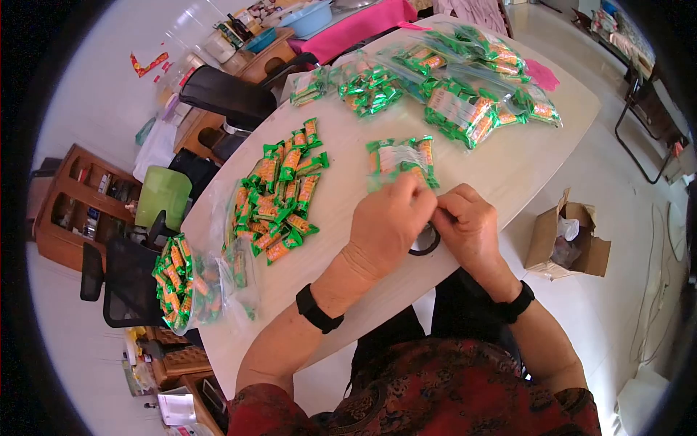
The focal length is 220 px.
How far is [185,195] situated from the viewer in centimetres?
117.6

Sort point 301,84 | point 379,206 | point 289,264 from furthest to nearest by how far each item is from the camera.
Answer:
1. point 301,84
2. point 289,264
3. point 379,206

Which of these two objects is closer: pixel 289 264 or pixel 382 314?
pixel 382 314

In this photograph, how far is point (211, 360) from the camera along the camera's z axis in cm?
39.1

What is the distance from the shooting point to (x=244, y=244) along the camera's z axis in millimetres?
402

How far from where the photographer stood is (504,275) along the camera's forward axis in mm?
227

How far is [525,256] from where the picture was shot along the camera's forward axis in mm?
803

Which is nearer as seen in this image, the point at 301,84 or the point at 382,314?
the point at 382,314

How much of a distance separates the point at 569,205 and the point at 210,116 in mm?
1635

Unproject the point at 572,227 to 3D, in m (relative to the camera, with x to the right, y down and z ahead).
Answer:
(0.680, -0.011, 0.492)

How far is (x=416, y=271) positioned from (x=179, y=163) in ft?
5.701

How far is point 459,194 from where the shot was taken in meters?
0.246

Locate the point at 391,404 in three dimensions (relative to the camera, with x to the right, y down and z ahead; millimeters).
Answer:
(35, 230, 228)

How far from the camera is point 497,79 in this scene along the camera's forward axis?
0.865 feet

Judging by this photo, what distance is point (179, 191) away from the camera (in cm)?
111.9

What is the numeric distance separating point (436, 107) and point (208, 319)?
62.1 centimetres

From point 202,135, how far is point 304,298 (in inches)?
46.46

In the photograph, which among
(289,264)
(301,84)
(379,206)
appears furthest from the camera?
(301,84)

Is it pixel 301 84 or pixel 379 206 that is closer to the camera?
pixel 379 206

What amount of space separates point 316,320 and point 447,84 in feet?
1.280

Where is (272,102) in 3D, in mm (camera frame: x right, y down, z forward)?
(-427, -589, 839)

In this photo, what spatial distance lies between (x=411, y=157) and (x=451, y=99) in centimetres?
12.0

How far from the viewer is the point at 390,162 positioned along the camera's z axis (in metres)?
0.315
